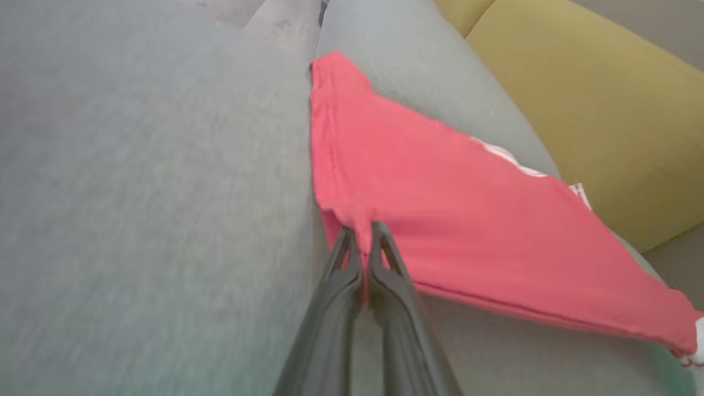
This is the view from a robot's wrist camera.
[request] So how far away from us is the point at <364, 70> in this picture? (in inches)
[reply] I'd estimate 20.2 inches.
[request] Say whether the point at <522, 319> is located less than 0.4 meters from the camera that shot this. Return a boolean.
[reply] true
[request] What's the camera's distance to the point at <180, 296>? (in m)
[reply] Roughly 0.107 meters from the viewpoint.
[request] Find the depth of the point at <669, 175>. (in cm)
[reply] Roughly 57.0 centimeters.
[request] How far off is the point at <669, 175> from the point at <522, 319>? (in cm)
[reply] My estimate is 66.9 centimeters.
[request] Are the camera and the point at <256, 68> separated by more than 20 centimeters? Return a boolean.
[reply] true
